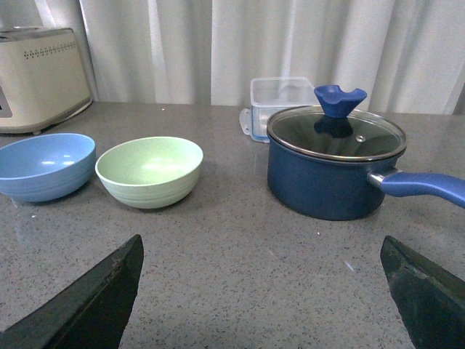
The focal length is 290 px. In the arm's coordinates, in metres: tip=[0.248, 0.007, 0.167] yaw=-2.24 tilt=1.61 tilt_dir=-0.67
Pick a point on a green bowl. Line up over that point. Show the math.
Green bowl: at (150, 172)
Where the gripper would land: below the image
Error right in the image ~ -0.132 m
Error up in the image ~ 0.302 m
Image right, in the arm's axes = (cos(yaw), sin(yaw)) = (cos(-2.24), sin(-2.24)) = (-0.620, -0.784)
Image up, in the arm's axes = (-sin(yaw), cos(yaw)) = (0.784, -0.620)
Move = error right * image right + error up * image up = -0.132 * (-0.620, -0.784) + 0.302 * (0.784, -0.620) = (0.319, -0.084) m
New position = tip + move = (0.248, 0.007) + (0.319, -0.084) = (0.567, -0.077) m
Length of the move = sqrt(0.319**2 + (-0.084)**2) = 0.330 m
Lined up already (within 0.02 m)? 0.330 >= 0.02, so no
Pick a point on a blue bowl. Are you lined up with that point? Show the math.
Blue bowl: at (38, 179)
Where the gripper would land: below the image
Error right in the image ~ -0.239 m
Error up in the image ~ 0.219 m
Image right, in the arm's axes = (cos(yaw), sin(yaw)) = (cos(-2.24), sin(-2.24)) = (-0.620, -0.784)
Image up, in the arm's axes = (-sin(yaw), cos(yaw)) = (0.784, -0.620)
Move = error right * image right + error up * image up = -0.239 * (-0.620, -0.784) + 0.219 * (0.784, -0.620) = (0.320, 0.052) m
New position = tip + move = (0.248, 0.007) + (0.320, 0.052) = (0.568, 0.059) m
Length of the move = sqrt(0.320**2 + 0.052**2) = 0.324 m
Lined up (within 0.02 m)? 0.324 >= 0.02, so no
